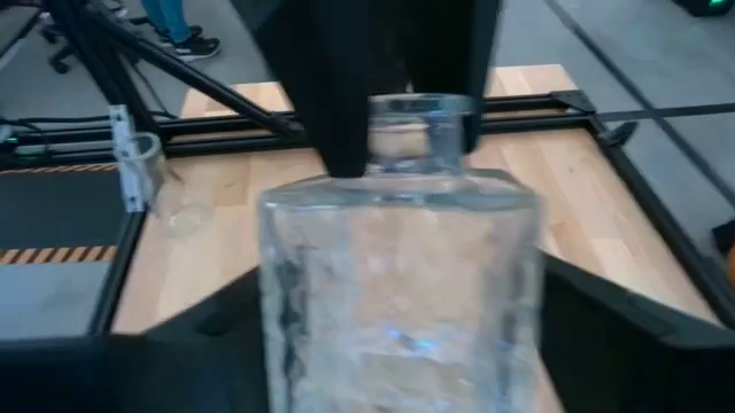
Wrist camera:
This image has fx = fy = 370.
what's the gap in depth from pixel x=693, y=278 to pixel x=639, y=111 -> 147.5 cm
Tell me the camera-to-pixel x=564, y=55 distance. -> 226.9 cm
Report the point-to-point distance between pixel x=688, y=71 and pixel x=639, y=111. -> 56.7 cm
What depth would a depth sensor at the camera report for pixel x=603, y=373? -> 6.8 cm
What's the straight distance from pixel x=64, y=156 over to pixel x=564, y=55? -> 252.2 cm
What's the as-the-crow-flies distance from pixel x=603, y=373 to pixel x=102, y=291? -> 55.3 cm
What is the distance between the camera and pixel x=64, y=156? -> 60.4 cm
